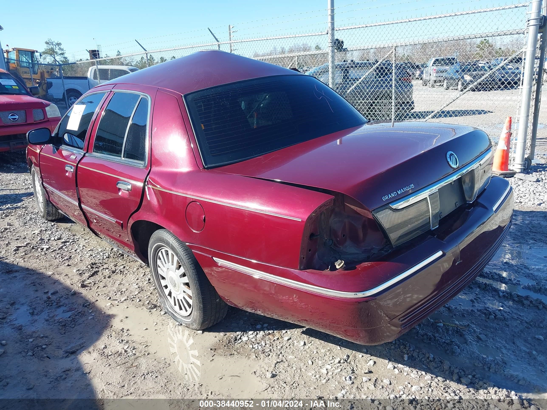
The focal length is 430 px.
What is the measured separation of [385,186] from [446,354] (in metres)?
1.16

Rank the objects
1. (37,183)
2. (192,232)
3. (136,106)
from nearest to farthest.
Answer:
(192,232), (136,106), (37,183)

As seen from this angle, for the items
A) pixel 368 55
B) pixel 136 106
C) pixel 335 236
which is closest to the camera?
pixel 335 236

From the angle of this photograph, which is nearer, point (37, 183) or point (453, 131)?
point (453, 131)

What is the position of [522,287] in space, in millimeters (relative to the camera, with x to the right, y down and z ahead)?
(1837, 613, 3174)

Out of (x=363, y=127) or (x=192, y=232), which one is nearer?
(x=192, y=232)

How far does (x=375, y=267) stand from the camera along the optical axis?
206cm

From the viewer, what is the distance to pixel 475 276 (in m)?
2.62

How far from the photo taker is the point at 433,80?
488 inches

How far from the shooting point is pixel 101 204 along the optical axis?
3.46 meters

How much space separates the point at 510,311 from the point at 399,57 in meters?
6.53

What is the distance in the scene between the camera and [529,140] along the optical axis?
6617 mm

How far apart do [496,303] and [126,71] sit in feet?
56.9

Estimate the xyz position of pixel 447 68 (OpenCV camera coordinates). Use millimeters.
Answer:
(4460, -3508, 11008)

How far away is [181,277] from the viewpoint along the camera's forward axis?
2.88m

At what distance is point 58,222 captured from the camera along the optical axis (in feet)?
17.8

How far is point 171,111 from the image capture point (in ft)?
9.32

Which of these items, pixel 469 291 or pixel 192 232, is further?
pixel 469 291

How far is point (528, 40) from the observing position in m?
5.79

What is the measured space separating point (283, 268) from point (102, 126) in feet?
7.21

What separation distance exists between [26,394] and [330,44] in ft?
21.4

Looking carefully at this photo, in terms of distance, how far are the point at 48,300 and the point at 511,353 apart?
3.39m

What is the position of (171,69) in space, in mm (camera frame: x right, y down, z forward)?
(-785, -1039, 3291)
